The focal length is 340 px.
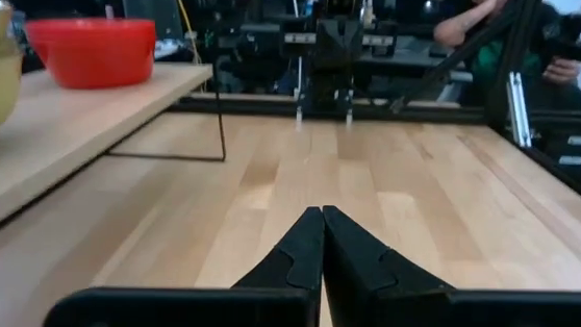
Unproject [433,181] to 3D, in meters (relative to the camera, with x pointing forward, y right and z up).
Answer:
(0.491, 0.209, -0.027)

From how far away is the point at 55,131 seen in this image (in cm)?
23.2

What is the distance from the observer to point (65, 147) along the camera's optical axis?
207 millimetres

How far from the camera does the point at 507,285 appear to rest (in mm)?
309

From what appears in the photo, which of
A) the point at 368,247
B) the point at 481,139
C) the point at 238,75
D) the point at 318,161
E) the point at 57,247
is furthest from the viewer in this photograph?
the point at 238,75

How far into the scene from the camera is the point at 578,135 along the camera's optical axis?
2.333 feet

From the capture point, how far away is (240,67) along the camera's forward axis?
319.2 centimetres

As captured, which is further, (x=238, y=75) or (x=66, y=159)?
(x=238, y=75)

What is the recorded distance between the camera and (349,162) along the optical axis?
54.6 cm

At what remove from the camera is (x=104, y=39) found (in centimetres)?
31.6

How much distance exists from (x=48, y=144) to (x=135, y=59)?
167mm

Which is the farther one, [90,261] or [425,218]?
[425,218]

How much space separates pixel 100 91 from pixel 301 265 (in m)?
0.341

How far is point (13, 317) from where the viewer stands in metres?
0.268

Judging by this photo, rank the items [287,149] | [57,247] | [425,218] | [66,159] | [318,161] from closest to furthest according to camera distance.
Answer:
[66,159], [57,247], [425,218], [318,161], [287,149]

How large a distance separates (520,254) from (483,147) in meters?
0.322

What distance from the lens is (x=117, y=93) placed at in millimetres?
331

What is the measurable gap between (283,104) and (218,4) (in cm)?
264.2

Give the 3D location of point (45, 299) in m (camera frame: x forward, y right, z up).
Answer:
(0.285, -0.209, -0.116)

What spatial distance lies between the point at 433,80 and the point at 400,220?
1.403ft

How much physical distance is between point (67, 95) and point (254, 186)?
0.796 ft

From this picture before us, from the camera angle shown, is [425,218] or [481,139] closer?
[425,218]

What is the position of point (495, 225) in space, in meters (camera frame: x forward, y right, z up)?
(0.396, 0.242, -0.073)
